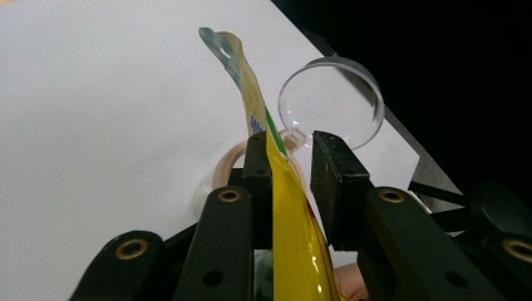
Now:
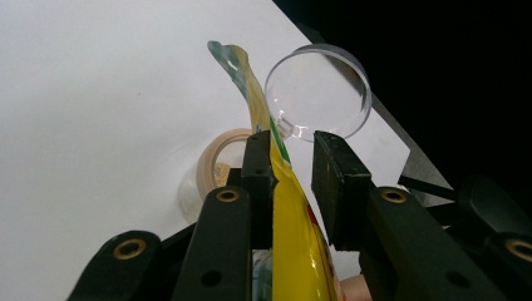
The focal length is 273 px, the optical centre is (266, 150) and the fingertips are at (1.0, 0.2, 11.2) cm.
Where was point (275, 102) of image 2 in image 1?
[288, 113]
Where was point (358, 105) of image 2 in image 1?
[370, 116]
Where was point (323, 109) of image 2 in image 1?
[335, 120]
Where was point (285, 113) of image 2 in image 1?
[298, 124]
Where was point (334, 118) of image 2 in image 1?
[346, 128]
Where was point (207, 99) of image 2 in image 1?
[220, 109]
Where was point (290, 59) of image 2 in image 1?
[303, 72]
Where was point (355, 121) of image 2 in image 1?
[368, 130]
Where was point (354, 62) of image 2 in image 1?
[367, 74]
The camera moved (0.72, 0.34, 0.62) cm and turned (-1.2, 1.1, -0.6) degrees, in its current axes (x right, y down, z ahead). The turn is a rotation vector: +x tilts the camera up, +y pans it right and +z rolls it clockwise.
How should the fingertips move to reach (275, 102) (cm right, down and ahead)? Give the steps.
Match in image 1: (288, 113)
Lens distortion: small
Corrected for the turn = (288, 113) rotated by (1.2, -1.1, 0.6) degrees = (283, 107)
Disparity in x = 283 - 275 = 8 px, too small to triangulate
Depth by eye ≈ 21.7 cm
Right of the camera = (x - centre x) · depth / focal length = (275 - 266) · 21.7 / 273 = 0.7 cm
Down from the camera = (y - centre y) · depth / focal length = (102 - 150) · 21.7 / 273 = -3.8 cm
Offset = (right, down, depth) - fingertips = (0.7, -3.8, 21.7) - (1.0, 0.2, 11.2) = (-0.3, -4.0, 10.5) cm
Between the fingers? no
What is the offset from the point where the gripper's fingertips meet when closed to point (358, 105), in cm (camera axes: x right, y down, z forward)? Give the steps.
Match in image 1: (370, 116)
Lens distortion: small
Corrected for the turn = (370, 116) rotated by (1.2, -1.1, 0.6) degrees = (365, 112)
Disparity in x = 365 - 358 = 7 px, too small to triangulate
Depth by eye ≈ 19.9 cm
Right of the camera = (x - centre x) · depth / focal length = (358 - 266) · 19.9 / 273 = 6.7 cm
Down from the camera = (y - centre y) · depth / focal length = (105 - 150) · 19.9 / 273 = -3.3 cm
Offset = (right, down, depth) - fingertips = (6.7, -3.3, 19.9) - (1.0, 0.2, 11.2) = (5.7, -3.5, 8.7) cm
Between the fingers? no
